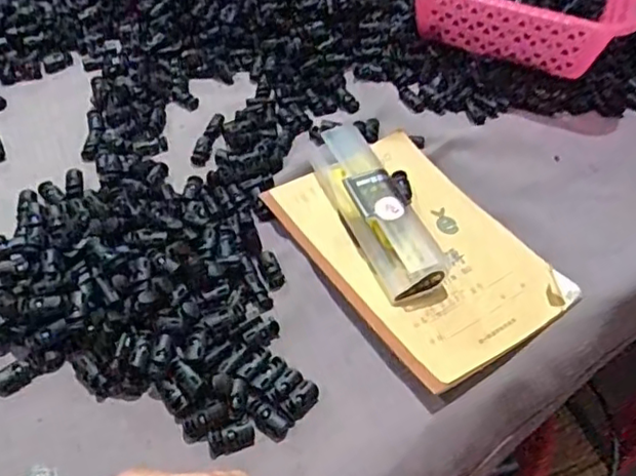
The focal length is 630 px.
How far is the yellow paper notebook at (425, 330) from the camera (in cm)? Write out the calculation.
Edges: (307, 174), (480, 369)
Real size ≈ 19.7 cm
Size in pixels = √((480 − 307)² + (369 − 174)²) = 261 px
Depth = focal length × real size ÷ size in pixels = 630 × 19.7 ÷ 261 = 47.6 cm
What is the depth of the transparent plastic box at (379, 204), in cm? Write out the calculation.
Edges: (327, 129), (425, 292)
Real size ≈ 14.5 cm
Size in pixels = √((425 − 327)² + (292 − 129)²) = 190 px
Depth = focal length × real size ÷ size in pixels = 630 × 14.5 ÷ 190 = 48.1 cm
